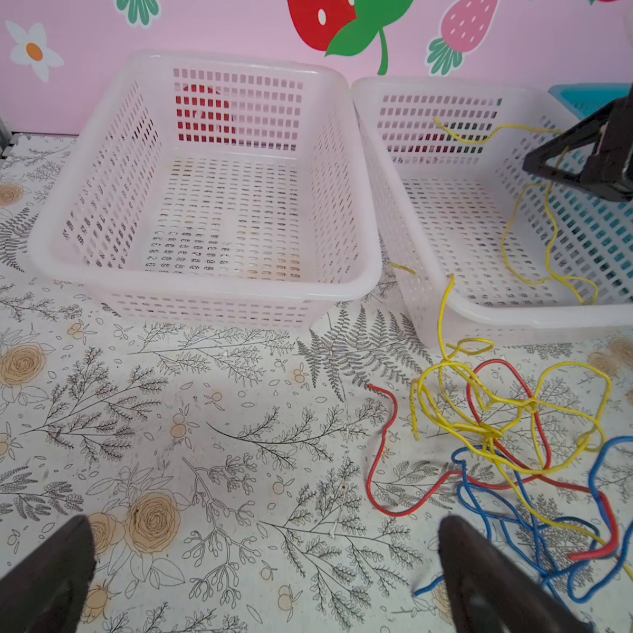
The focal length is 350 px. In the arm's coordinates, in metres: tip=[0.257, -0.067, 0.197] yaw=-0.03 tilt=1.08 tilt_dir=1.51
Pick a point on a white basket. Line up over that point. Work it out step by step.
White basket: pixel (211, 183)
Spot straight below the gripper: (248, 578)
Error right in the image ≈ -0.060 m
Error up in the image ≈ 0.407 m
Image right, in the arm's axes = (cos(yaw), sin(yaw)) = (cos(-0.03), sin(-0.03)) = (1.000, -0.030)
Image up, in the arm's axes = (-sin(yaw), cos(yaw)) = (0.030, 1.000)
Move = error right × image right + error up × image up = -0.060 × (1.000, -0.030) + 0.407 × (0.030, 1.000) = (-0.048, 0.409) m
Target = tip + move = (0.257, -0.067) + (-0.048, 0.409) = (0.209, 0.342) m
Length of the move = √((-0.048)² + 0.409²) = 0.412 m
Lined up before the move (within 0.02 m)? 0.412 ≥ 0.02, so no
